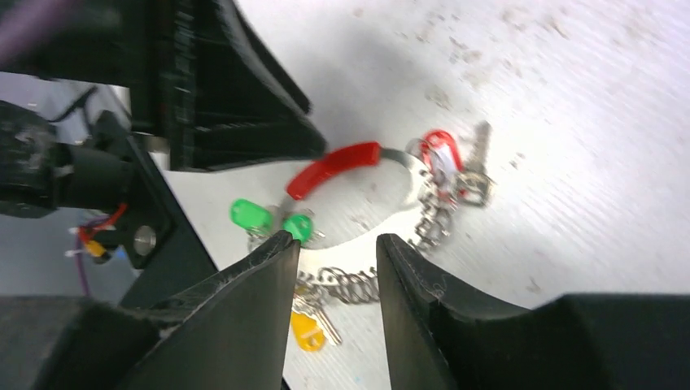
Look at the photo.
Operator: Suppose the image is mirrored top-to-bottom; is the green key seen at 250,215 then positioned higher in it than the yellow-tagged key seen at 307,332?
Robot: No.
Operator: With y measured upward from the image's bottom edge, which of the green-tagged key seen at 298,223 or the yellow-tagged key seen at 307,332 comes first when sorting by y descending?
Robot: The green-tagged key.
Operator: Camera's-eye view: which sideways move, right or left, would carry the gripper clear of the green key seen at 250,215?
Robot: Right.
